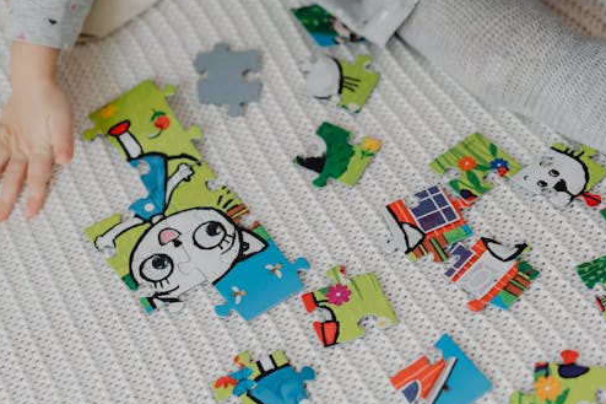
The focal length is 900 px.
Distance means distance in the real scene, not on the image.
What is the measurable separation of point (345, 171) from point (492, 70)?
187 millimetres

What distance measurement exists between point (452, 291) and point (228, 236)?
0.23 meters

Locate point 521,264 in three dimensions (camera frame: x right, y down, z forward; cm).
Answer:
(21, 6, 86)

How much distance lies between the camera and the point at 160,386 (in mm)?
833

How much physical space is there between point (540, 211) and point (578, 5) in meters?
0.30

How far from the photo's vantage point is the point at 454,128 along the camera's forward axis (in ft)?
3.17

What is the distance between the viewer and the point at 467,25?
3.20 ft

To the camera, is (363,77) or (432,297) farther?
(363,77)

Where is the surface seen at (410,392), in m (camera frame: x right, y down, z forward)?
(0.09, 0.17, 0.80)

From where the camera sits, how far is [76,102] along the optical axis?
1.03 metres

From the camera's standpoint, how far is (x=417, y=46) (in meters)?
1.02

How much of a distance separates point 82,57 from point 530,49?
0.52m

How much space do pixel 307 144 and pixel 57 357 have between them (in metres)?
0.34

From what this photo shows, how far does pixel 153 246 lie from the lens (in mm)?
905

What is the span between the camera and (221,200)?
0.93 metres

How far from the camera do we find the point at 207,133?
3.26 ft

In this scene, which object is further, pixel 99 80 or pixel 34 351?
pixel 99 80

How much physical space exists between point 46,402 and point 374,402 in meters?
0.30

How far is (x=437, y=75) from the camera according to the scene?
1011 mm

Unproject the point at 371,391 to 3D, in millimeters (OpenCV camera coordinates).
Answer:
(61, 168, 809)
